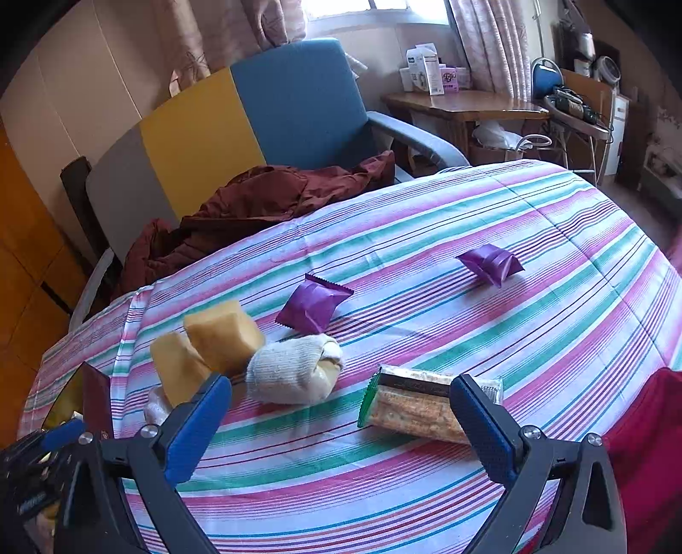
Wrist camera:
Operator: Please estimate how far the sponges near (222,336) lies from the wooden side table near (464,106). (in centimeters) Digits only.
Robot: 91.1
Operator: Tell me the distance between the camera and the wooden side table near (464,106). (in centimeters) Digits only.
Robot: 60.2
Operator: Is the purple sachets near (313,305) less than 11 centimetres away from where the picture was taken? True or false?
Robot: false
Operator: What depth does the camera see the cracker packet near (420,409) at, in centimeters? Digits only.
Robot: 16.7
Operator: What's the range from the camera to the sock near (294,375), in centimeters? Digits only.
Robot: 18.5
